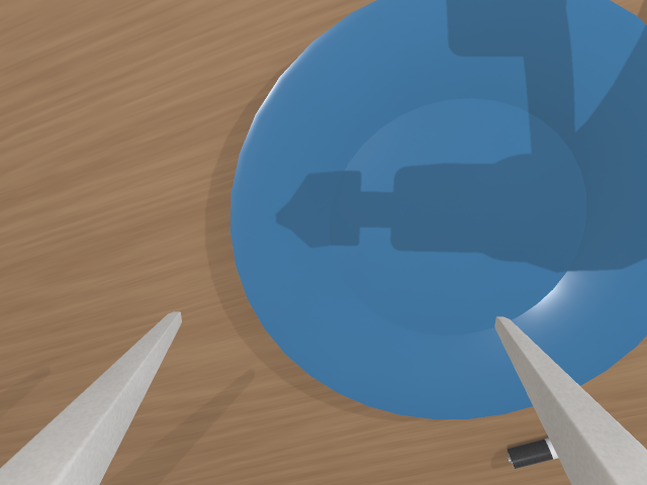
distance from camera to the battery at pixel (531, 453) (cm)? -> about 24.7 cm
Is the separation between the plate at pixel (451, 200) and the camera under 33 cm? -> yes
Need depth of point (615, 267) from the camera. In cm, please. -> about 20.1 cm
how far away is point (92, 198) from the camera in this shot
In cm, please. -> about 21.5 cm
